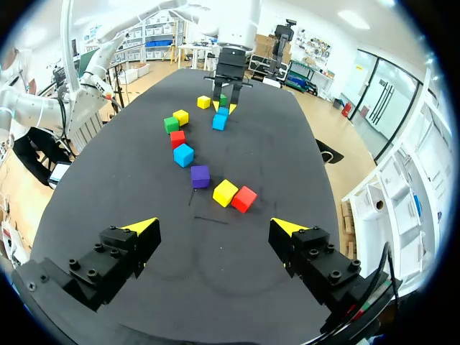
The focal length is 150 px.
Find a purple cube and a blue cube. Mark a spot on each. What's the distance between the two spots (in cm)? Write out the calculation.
Purple cube: at (200, 172), depth ≈ 26.7 cm
Blue cube: at (182, 152), depth ≈ 29.1 cm
Gap across the image ≈ 5.3 cm
Depth gap = 29.1 - 26.7 = 2.4 cm
Distance = sqrt(gap across the image^2 + depth gap^2) = sqrt(5.3^2 + 2.4^2) = 5.8 cm
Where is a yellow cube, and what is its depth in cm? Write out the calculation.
Position in the image: (224, 192)
Edges: (217, 202), (231, 183)
Span in pixels = sqrt((231 - 217)^2 + (202 - 183)^2) = 24 px
Actual span ≈ 4.2 cm
Depth = focal length * actual span / span in pixels = 150 * 4.2 / 24 = 26.2 cm
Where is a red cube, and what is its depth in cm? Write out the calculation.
Position in the image: (241, 201)
Edges: (236, 208), (251, 189)
Span in pixels = sqrt((251 - 236)^2 + (208 - 189)^2) = 24 px
Actual span ≈ 4.2 cm
Depth = focal length * actual span / span in pixels = 150 * 4.2 / 24 = 26.2 cm
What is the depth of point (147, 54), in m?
3.19
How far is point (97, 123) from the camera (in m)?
0.56
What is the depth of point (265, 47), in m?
2.61
